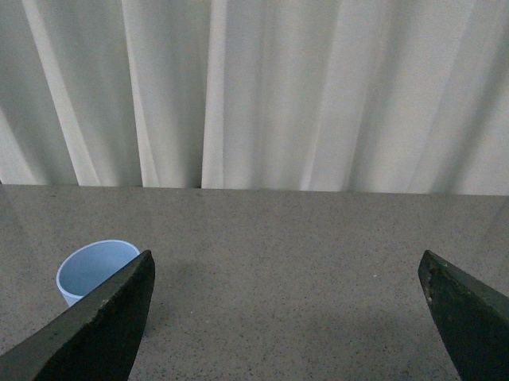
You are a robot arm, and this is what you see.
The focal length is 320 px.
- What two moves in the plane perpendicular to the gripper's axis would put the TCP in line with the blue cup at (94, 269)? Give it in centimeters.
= left by 18.2, down by 17.2
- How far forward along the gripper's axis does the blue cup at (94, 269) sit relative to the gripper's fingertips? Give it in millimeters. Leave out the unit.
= 179
